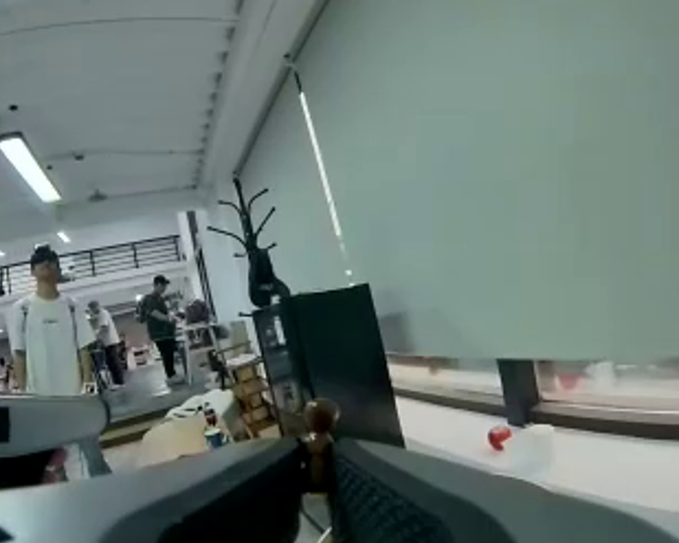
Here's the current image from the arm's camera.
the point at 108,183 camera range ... 323 cm
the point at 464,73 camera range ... 99 cm
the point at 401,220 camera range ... 141 cm
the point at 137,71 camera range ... 194 cm
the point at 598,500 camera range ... 60 cm
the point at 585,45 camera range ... 65 cm
